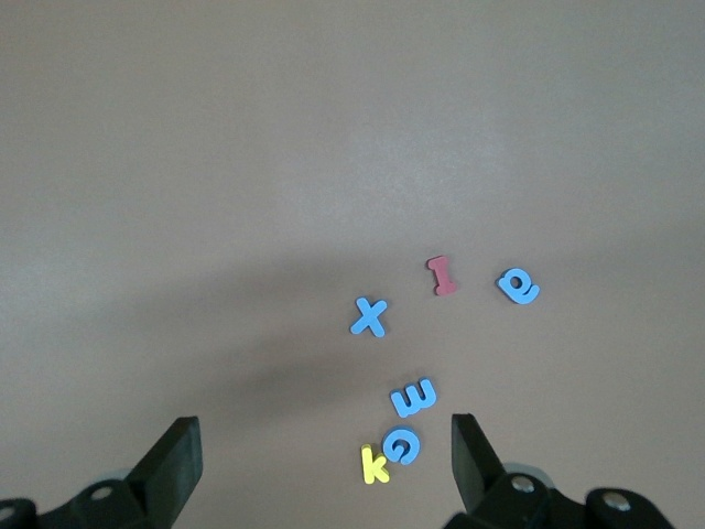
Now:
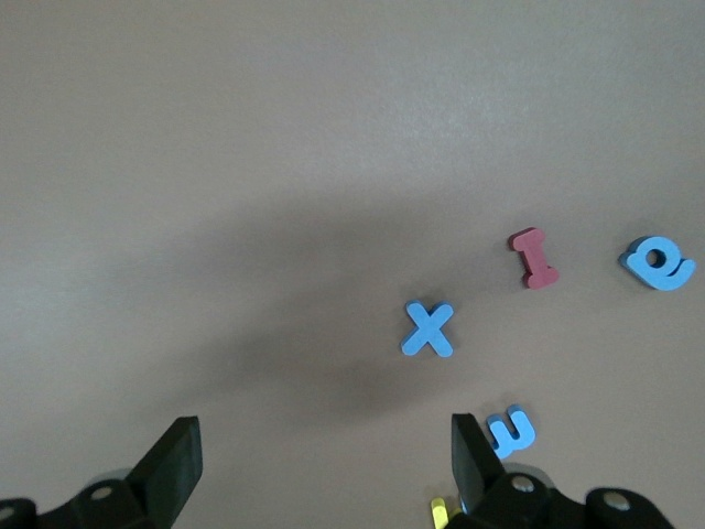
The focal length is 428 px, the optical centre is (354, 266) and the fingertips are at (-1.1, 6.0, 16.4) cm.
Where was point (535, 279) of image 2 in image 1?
[441, 289]
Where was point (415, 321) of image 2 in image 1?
[361, 310]
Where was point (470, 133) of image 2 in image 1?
[407, 192]
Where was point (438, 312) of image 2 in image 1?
[377, 305]
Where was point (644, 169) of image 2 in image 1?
[512, 225]
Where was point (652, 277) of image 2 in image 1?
[514, 294]
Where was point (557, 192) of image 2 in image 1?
[459, 234]
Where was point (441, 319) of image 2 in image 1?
[378, 310]
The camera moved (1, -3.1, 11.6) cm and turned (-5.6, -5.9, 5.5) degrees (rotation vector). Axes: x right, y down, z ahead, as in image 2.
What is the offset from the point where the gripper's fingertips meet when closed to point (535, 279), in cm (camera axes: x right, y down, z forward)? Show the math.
Same point in image 1: (441, 289)
Lens distortion: small
With the camera's turn undone = (441, 289) rotated by (5.6, 5.9, -5.5) degrees = (488, 236)
Shift in x = 488 - 535 = -47 px
Pixels from centre = 488 - 354 = 134 px
Depth = (focal length × move right - pixels from centre × move ahead) / shift = (428 × 1 - 134 × 11.6) / (-47) = (428 - 1554.4) / (-47) = -1126.4 / (-47) = 24.0 cm
Right of the camera = (x - centre x) × depth / focal length = (535 - 354) × 24.0 / 428 = 10.1 cm
Down from the camera = (y - centre y) × depth / focal length = (279 - 266) × 24.0 / 428 = 0.7 cm
From the fingertips = (right, down, depth) - fingertips = (10.1, 0.7, 24.0) - (-1.1, 6.0, 16.4) = (11.2, -5.3, 7.6) cm
Between the fingers? no
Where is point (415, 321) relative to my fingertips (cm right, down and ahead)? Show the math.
Same point in image 1: (361, 310)
Lens distortion: small
With the camera's turn undone = (361, 310) rotated by (5.6, 5.9, -5.5) degrees = (407, 265)
Shift in y = 265 - 321 = -56 px
Pixels from centre = 265 - 266 = -1 px
Depth = (focal length × move down - pixels from centre × move ahead) / shift = (428 × (-3.1) - (-1) × 11.6) / (-56) = (-1326.8 - (-11.6)) / (-56) = -1315.2 / (-56) = 23.5 cm
Right of the camera = (x - centre x) × depth / focal length = (415 - 354) × 23.5 / 428 = 3.3 cm
Down from the camera = (y - centre y) × depth / focal length = (321 - 266) × 23.5 / 428 = 3.0 cm
From the fingertips = (right, down, depth) - fingertips = (3.3, 3.0, 23.5) - (-1.1, 6.0, 16.4) = (4.4, -3.0, 7.1) cm
Between the fingers? no
